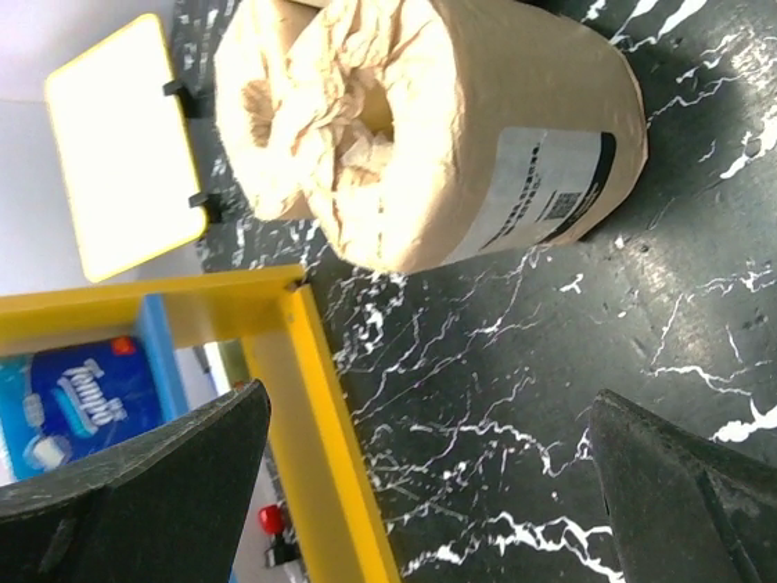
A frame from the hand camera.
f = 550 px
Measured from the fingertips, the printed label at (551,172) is 11 centimetres away.
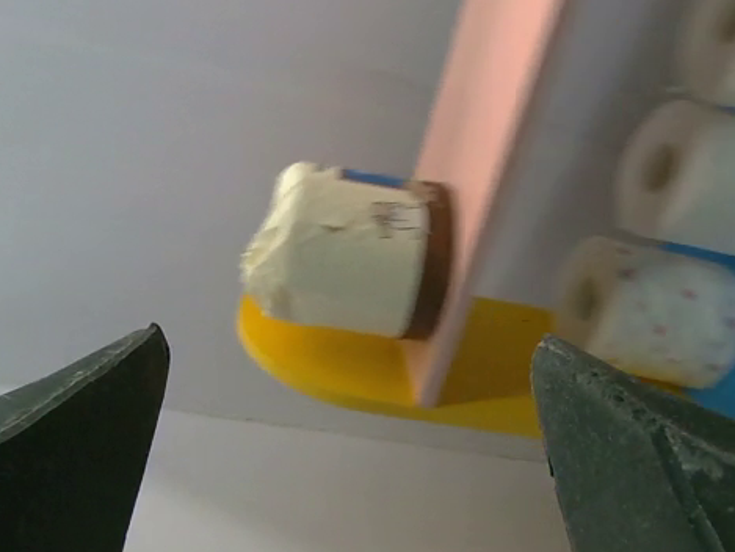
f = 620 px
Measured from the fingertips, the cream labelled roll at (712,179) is 38 centimetres away.
